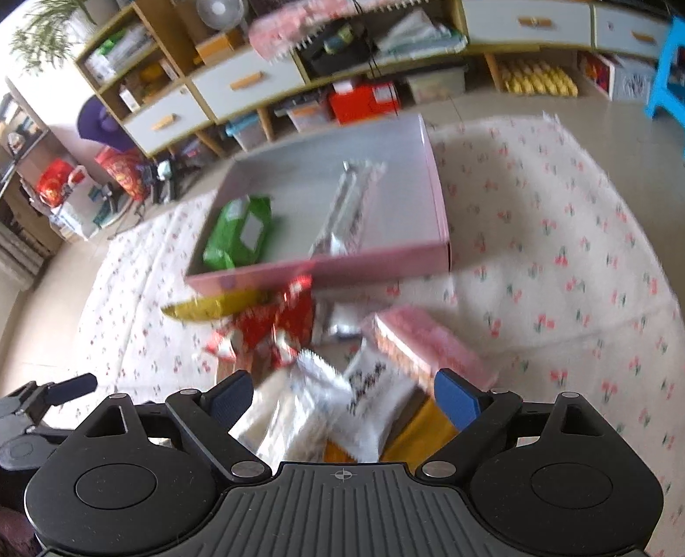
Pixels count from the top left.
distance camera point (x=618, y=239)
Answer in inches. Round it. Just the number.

8

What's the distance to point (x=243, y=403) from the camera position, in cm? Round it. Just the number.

11

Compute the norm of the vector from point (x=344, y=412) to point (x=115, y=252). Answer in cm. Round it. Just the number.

53

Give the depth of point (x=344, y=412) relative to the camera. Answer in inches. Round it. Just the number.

8

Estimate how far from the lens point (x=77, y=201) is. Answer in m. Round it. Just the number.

1.30

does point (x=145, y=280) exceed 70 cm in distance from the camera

No

